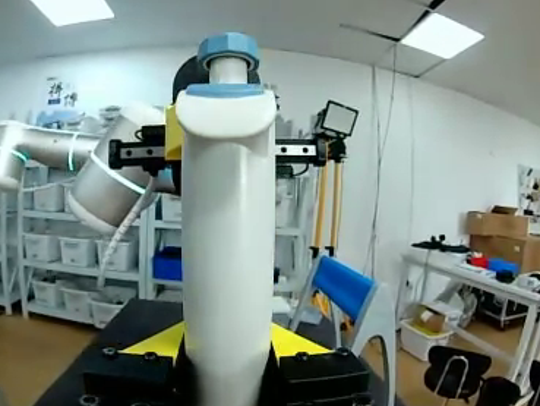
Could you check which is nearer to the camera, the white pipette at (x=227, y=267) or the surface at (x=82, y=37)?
the white pipette at (x=227, y=267)
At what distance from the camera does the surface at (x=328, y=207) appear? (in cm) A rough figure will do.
276 centimetres
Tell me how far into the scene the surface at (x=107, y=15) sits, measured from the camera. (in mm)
1930 millimetres
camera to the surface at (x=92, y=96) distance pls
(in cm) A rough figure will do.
252 centimetres
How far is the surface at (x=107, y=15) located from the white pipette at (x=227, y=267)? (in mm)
2730 millimetres
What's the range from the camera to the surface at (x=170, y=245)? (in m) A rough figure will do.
2.61 metres
